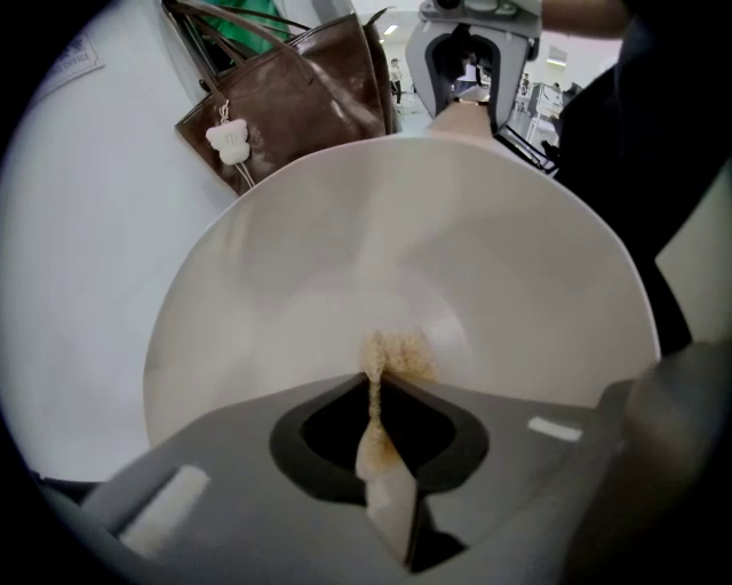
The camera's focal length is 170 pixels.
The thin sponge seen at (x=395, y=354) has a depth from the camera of 5 inches.
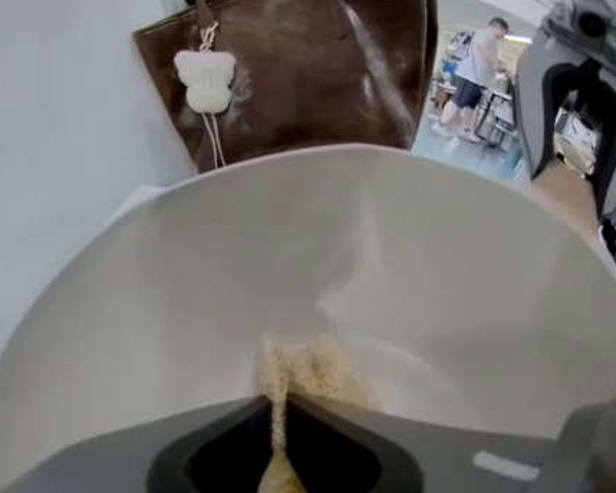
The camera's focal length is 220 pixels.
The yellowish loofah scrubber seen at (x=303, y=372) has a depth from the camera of 4 inches.
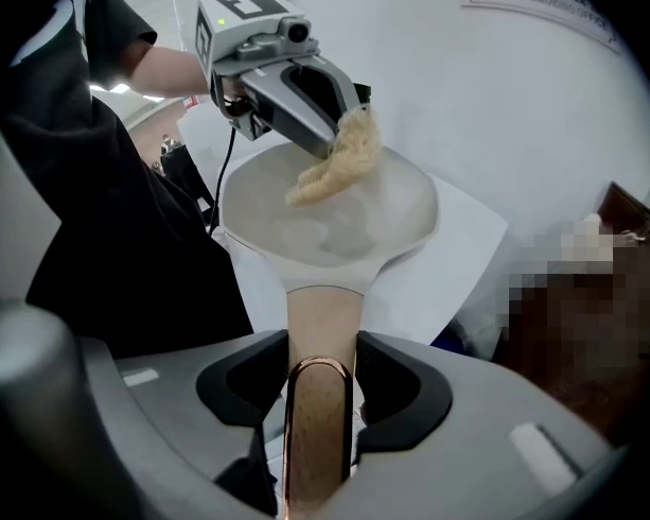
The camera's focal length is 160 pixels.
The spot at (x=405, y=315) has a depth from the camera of 6 inches.
